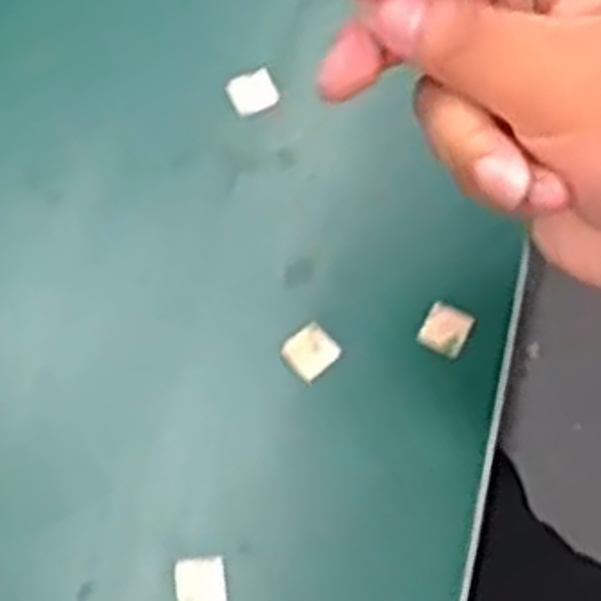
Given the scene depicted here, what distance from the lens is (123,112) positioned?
0.484 metres

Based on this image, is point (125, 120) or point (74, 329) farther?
point (125, 120)

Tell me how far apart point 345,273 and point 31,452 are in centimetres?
13.0

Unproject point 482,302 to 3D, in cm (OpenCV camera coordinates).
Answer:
(6.5, 0.1, 44.6)

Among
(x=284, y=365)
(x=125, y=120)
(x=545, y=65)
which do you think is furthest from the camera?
(x=125, y=120)

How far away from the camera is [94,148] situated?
1.561 feet

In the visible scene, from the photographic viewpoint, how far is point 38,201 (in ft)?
1.519

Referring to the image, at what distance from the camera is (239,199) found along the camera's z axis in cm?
46.3

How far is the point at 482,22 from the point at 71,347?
0.183 meters

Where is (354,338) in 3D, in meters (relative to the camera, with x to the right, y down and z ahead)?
(0.019, 0.014, 0.441)

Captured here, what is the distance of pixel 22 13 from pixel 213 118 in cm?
9.4

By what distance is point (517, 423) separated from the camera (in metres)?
1.250

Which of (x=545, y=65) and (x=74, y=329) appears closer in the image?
(x=545, y=65)

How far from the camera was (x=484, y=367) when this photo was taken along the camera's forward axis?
44.1 cm

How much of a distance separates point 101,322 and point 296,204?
8.6 centimetres

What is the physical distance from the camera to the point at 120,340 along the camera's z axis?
0.434 meters

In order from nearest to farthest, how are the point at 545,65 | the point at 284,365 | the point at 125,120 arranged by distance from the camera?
1. the point at 545,65
2. the point at 284,365
3. the point at 125,120

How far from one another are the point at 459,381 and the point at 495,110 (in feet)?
0.401

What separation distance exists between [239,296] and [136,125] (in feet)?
0.285

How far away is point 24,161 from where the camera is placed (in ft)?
1.545

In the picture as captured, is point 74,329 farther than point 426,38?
Yes

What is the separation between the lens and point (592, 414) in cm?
122.0

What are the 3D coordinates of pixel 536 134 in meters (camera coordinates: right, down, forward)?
(0.066, -0.046, 0.346)
